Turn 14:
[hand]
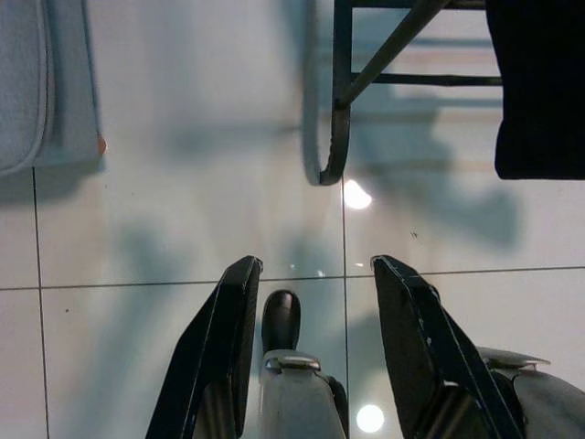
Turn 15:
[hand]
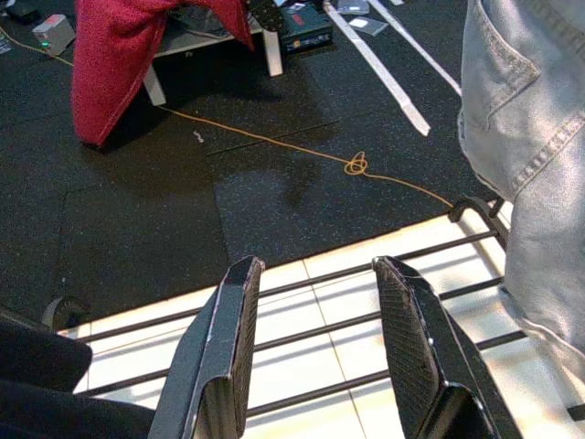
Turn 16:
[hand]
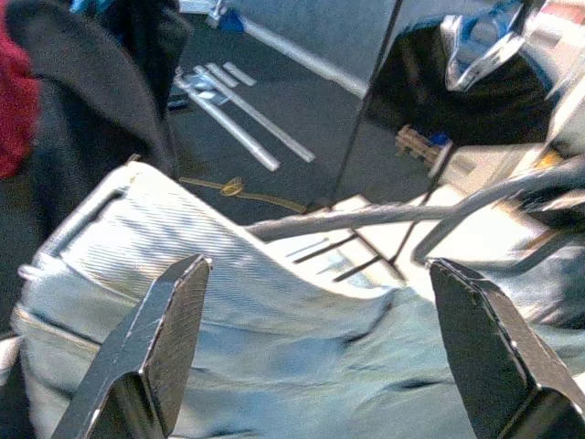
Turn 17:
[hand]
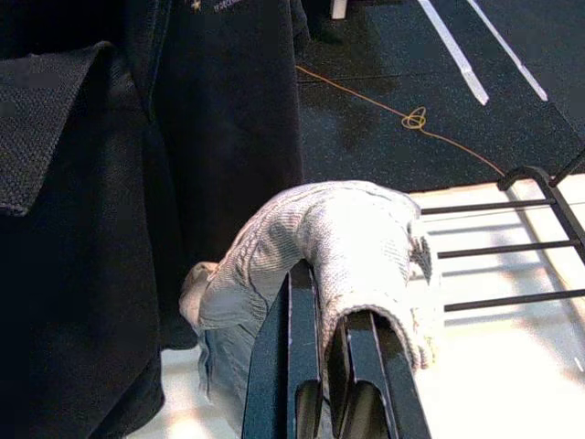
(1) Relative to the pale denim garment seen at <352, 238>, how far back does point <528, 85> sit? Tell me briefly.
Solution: By about 44.1 inches.
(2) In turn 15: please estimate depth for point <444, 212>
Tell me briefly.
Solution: Around 39.4 inches.
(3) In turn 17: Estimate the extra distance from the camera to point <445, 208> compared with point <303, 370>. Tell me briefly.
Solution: by 34.6 inches
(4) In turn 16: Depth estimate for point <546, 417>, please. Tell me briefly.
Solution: I'd say 2.6 inches.
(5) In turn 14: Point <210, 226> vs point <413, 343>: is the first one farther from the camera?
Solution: Yes.
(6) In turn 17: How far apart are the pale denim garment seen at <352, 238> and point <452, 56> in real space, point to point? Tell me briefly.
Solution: Just about 55.5 inches.
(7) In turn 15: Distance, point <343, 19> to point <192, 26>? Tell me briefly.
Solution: Somewhere around 27.9 inches.
